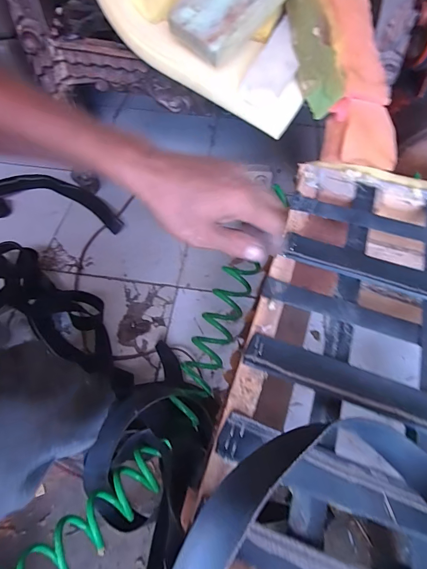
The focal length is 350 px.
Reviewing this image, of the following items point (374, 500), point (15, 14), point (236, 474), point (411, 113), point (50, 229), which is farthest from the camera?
point (50, 229)

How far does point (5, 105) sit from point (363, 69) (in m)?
0.415

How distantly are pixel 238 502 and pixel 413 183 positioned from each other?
43.0cm

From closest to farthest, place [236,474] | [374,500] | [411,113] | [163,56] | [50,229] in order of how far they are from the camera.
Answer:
[236,474], [374,500], [163,56], [411,113], [50,229]

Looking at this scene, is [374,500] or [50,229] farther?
[50,229]

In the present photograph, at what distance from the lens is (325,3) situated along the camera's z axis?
1.365 ft

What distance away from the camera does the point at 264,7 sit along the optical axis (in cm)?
40.6

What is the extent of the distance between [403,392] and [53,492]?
518 mm

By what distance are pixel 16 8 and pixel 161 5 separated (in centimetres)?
23.5

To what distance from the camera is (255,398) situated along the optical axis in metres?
0.323

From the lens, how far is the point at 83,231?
77.7cm

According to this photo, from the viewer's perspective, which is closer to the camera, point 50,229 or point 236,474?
point 236,474

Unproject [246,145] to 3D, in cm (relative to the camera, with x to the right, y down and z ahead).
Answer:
(6.3, -25.9, 60.2)

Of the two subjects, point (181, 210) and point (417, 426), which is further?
point (417, 426)

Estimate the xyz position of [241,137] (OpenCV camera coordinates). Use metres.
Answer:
(0.054, -0.272, 0.595)

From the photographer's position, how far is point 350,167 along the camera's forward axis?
1.494 ft

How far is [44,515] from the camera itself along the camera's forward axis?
54.4cm

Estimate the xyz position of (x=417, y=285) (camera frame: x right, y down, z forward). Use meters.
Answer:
(0.225, -0.005, 0.372)

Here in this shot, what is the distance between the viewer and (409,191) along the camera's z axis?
0.438 m

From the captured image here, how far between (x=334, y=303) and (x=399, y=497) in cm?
17.1

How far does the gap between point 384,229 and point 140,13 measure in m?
0.452

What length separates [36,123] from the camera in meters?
0.262

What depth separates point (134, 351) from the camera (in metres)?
0.651
